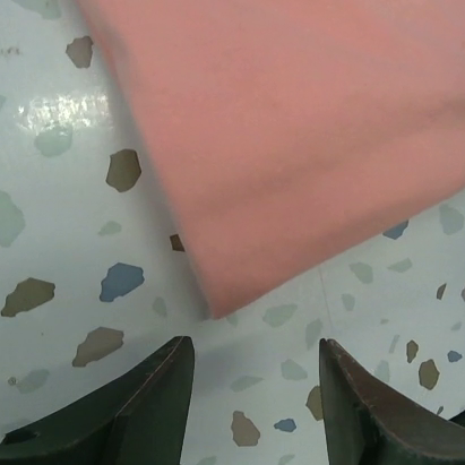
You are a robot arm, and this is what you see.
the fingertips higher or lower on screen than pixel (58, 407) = higher
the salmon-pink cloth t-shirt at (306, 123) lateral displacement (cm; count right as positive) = 2
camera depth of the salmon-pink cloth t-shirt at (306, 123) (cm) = 17
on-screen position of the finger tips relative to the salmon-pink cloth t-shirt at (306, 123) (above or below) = below
